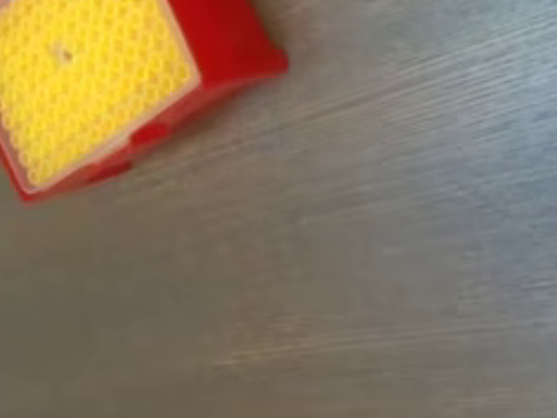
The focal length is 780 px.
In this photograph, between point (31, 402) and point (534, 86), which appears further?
point (31, 402)

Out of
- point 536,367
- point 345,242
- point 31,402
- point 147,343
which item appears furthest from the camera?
point 31,402

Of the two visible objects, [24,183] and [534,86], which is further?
[24,183]

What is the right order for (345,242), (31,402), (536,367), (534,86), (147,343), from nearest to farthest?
(534,86)
(536,367)
(345,242)
(147,343)
(31,402)

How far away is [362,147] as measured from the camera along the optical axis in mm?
317

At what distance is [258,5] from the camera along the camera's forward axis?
1.077 feet

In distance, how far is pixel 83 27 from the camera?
31.2cm

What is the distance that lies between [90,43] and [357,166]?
11.8 cm

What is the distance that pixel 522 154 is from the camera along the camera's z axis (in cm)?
28.2

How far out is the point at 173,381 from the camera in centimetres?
41.1

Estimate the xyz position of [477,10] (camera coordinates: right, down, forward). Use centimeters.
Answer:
(7.3, -7.2, 27.8)

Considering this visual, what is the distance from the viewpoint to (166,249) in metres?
0.39

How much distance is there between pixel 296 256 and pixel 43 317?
0.18 metres

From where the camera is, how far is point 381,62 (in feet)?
1.00

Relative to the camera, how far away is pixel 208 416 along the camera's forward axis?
1.321ft

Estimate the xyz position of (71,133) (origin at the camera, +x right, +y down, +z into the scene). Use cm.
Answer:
(-8.6, -3.2, 32.8)

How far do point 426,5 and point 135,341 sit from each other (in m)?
0.24

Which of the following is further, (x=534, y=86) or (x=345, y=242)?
(x=345, y=242)

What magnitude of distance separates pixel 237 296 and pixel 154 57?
0.423 feet

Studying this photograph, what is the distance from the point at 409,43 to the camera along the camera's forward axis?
295mm

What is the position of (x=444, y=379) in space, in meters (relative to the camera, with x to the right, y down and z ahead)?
(0.070, 0.071, 0.321)

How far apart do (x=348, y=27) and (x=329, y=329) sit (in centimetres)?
13.3

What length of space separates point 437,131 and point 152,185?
0.500 ft
